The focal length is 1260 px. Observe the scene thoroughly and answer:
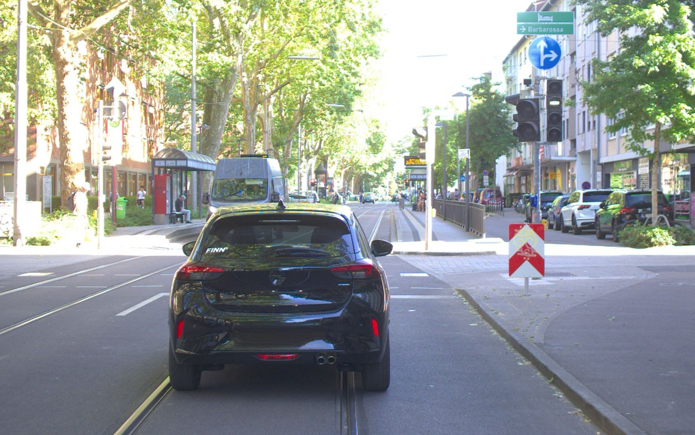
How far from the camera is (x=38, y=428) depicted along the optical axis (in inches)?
321

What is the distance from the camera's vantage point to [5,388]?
32.1 feet

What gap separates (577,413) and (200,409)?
8.87ft

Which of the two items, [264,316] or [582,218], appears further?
[582,218]

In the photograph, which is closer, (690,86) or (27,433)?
(27,433)

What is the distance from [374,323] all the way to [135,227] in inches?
1422

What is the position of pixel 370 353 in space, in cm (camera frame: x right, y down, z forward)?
(16, 96, 897)

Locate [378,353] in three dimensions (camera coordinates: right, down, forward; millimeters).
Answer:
(223, 963, 8971)

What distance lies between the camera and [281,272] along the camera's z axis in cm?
900

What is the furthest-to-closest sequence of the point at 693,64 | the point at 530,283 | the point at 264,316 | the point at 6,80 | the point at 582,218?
the point at 6,80 → the point at 582,218 → the point at 693,64 → the point at 530,283 → the point at 264,316

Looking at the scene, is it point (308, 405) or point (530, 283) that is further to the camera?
point (530, 283)

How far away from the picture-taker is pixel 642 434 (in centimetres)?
775

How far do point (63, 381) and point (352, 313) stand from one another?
2598 mm

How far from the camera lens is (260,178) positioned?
40064 mm

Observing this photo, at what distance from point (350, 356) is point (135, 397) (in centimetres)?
173

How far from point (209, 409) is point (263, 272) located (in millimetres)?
1047

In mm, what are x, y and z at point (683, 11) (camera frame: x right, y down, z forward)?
(9432, -5738, 35289)

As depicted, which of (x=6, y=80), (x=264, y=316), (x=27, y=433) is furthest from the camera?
(x=6, y=80)

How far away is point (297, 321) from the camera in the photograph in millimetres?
8993

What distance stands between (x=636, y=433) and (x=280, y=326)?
8.61 feet

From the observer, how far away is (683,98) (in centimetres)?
3487

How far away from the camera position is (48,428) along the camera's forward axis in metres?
8.22

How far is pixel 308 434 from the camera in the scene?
26.2 ft
